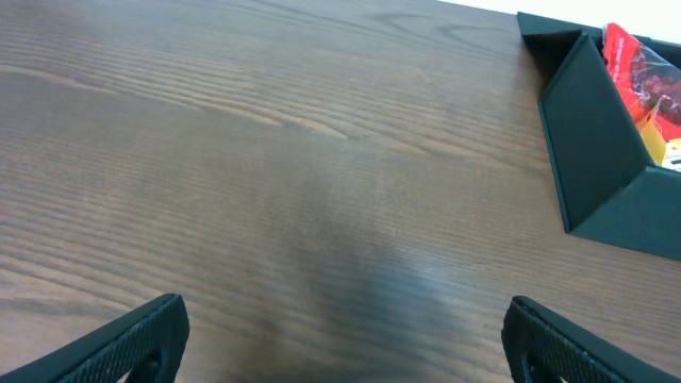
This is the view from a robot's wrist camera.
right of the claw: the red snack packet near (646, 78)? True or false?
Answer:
true
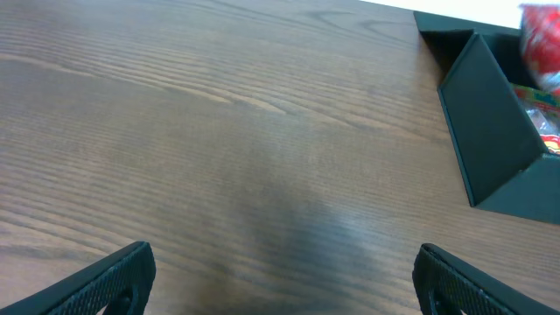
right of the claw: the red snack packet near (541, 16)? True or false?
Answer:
true
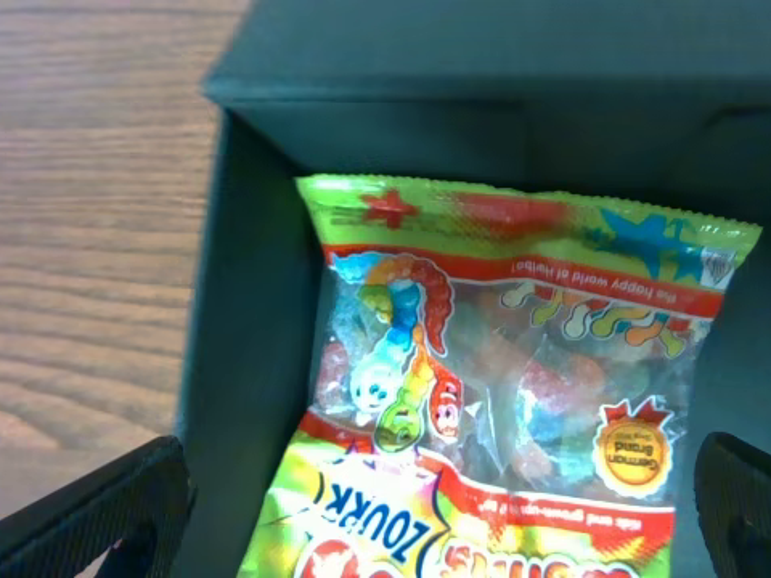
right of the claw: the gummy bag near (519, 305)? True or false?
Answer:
true
